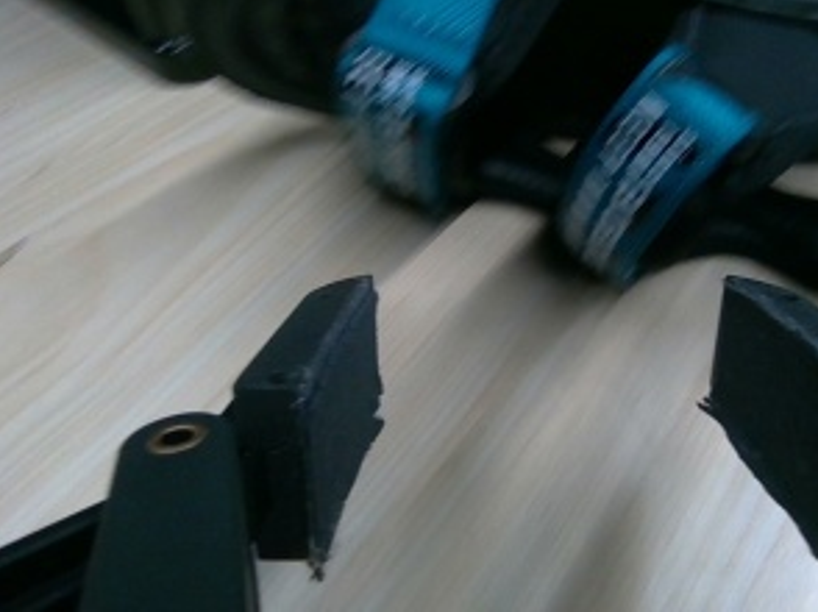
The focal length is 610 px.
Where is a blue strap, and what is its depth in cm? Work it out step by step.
Position in the image: (407, 62)
Edges: (351, 44), (469, 76)
Size in pixels = √((469 − 351)² + (76 − 44)²) = 122 px
Actual size ≈ 2.7 cm
Distance from the camera = focal length × actual size ÷ size in pixels = 610 × 2.7 ÷ 122 = 13.5 cm
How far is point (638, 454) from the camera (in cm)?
13.5
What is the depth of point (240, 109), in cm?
19.6
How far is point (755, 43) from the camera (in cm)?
12.0
